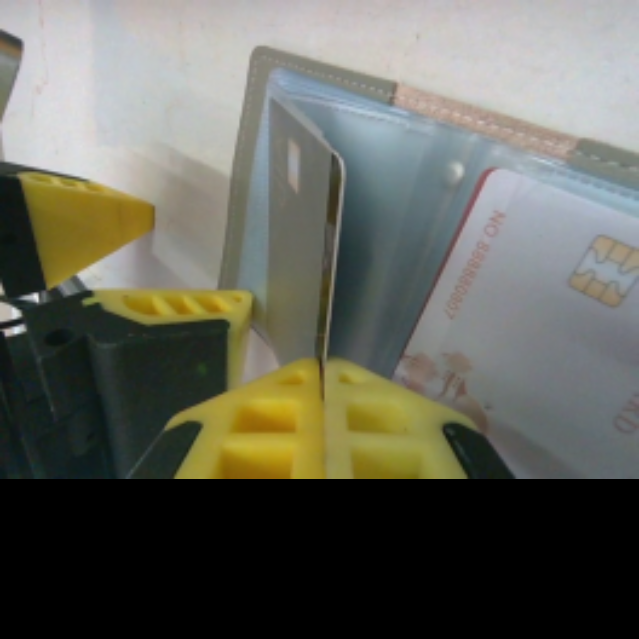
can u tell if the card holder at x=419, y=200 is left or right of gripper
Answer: Right
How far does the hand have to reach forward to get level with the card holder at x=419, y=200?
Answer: 0.9 inches
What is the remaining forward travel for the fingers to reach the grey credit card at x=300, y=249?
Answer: 1.2 inches
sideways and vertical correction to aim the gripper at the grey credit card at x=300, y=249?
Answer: 0.3 inches left; 0.8 inches up
